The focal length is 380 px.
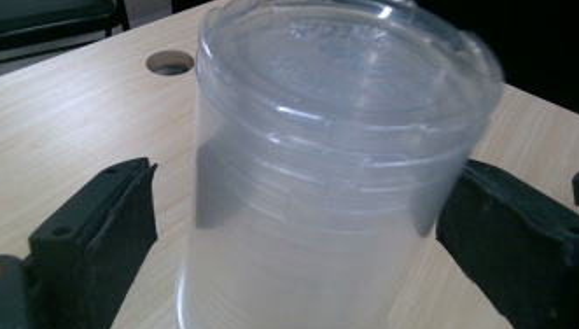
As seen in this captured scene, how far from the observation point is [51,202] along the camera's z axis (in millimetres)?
249

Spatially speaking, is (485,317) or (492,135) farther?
(492,135)

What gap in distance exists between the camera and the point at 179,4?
1.425m

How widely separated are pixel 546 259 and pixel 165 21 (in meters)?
0.460

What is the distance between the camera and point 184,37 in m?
0.421

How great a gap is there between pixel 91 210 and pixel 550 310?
0.274 ft

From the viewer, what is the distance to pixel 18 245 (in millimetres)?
223

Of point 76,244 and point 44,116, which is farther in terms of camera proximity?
point 44,116

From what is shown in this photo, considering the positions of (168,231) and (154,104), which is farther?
(154,104)

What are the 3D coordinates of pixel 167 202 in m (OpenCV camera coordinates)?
(-0.087, 0.027, 0.264)

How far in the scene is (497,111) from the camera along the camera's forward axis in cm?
39.9

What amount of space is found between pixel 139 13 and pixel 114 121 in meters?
1.378

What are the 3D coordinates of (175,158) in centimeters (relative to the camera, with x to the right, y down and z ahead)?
(-9.0, -0.5, 29.2)

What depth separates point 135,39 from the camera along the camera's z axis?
0.406 metres

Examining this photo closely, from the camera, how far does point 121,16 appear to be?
38.84 inches

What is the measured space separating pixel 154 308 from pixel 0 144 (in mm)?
188

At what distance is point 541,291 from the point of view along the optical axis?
0.231 ft
